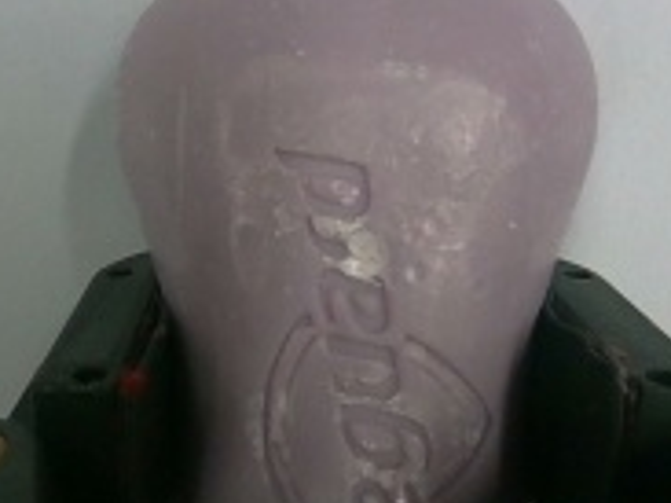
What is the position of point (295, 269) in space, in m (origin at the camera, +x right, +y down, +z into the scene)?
(-0.004, 0.002, 0.068)

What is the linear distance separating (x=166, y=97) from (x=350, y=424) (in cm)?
3.4

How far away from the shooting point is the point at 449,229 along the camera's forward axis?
0.225 feet

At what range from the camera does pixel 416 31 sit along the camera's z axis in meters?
0.070

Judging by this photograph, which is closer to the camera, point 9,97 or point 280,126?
point 280,126

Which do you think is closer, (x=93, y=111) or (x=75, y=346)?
(x=75, y=346)

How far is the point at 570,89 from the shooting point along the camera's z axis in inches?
2.93

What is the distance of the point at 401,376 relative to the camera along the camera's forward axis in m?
0.068

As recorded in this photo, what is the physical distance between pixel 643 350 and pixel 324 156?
0.114 ft

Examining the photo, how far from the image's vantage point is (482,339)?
72 mm

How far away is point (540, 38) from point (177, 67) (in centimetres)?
3.3

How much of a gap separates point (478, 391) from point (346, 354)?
13mm

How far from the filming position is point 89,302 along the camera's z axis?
83 mm

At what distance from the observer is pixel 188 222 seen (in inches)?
2.83

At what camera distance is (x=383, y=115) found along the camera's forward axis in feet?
0.222

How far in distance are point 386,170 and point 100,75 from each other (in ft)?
0.182

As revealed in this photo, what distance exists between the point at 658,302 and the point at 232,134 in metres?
0.073

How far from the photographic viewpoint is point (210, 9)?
73 millimetres

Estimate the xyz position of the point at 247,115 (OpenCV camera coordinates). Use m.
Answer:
(-0.008, -0.012, 0.069)

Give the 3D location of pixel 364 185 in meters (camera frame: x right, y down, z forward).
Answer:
(0.002, -0.005, 0.067)
